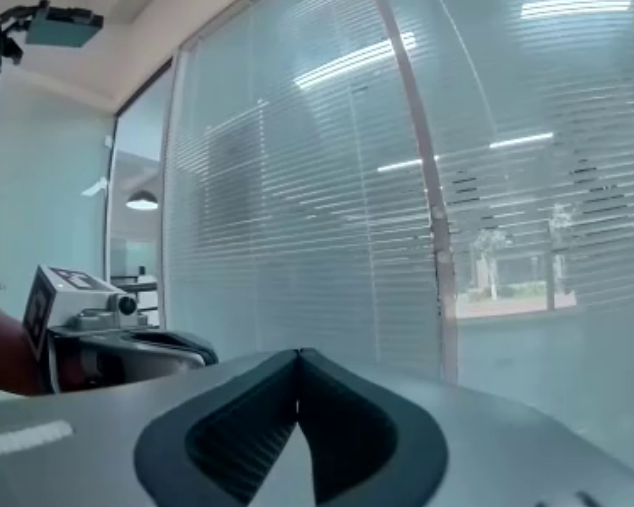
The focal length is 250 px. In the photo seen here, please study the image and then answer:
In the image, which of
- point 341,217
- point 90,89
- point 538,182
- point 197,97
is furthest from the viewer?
point 90,89

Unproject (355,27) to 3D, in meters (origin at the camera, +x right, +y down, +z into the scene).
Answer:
(0.125, -0.685, 0.610)

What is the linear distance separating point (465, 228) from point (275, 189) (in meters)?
0.521

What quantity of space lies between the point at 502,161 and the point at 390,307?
16.05 inches

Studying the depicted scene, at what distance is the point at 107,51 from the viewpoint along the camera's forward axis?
1367 millimetres

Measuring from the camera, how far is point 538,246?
1.418ft

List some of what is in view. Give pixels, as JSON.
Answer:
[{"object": "blinds", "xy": [578, 190]}]

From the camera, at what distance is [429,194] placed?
53.6 centimetres

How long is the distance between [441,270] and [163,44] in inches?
74.07

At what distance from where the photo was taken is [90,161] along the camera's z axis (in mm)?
1335

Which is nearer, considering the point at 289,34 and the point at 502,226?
the point at 502,226

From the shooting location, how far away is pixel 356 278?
0.626 meters

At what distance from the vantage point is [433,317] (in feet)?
1.758

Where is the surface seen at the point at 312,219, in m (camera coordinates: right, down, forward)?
(-0.011, -0.091, 0.683)

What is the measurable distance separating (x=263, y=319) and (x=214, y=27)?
134.3 centimetres

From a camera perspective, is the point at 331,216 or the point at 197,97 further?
the point at 197,97

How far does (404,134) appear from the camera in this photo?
565mm

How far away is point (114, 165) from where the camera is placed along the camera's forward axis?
4.822 ft
